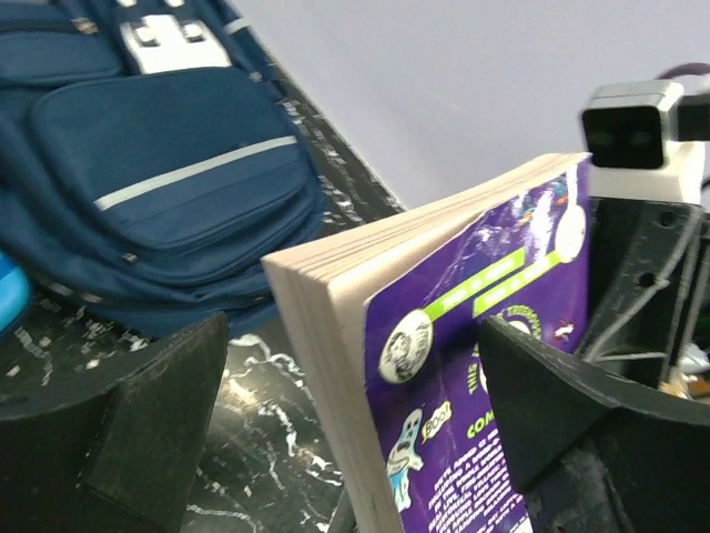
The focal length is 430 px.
Where does the book sit laterally compared with the fingertips? Roughly is fine.
1 cm to the right
